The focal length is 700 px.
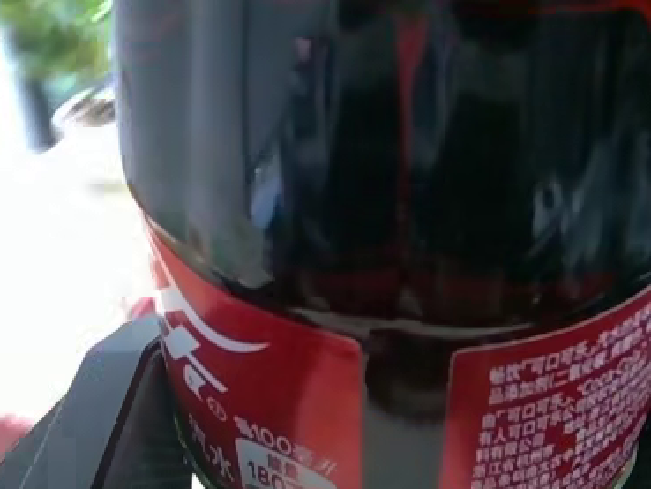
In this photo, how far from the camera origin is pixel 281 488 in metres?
0.064

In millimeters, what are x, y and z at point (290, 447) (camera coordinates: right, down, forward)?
(-3, 18, 61)

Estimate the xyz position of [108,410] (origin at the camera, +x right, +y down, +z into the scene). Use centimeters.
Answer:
(-2.2, 1.7, 6.9)

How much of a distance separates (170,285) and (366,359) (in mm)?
19

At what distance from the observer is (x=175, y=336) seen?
6.5 centimetres

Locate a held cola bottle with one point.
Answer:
[436, 200]

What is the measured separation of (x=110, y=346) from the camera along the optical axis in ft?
0.256

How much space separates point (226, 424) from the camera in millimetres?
64

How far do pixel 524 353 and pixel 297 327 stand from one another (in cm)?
1.8

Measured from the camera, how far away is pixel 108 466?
6.2cm

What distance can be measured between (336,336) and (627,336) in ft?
0.081

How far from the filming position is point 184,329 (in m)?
0.063

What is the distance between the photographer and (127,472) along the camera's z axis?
0.065 metres

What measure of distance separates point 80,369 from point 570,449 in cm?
5.0

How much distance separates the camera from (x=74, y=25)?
679 millimetres
